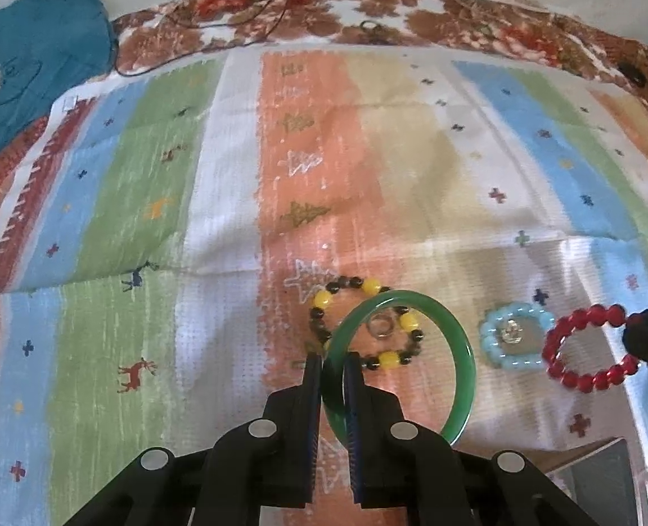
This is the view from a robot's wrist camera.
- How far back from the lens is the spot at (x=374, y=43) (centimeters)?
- about 51.8 cm
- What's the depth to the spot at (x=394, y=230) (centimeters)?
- about 28.8 cm
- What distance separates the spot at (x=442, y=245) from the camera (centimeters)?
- about 27.9 cm
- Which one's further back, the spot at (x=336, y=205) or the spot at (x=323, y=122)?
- the spot at (x=323, y=122)
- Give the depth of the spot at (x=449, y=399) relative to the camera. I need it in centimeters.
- about 21.4 cm
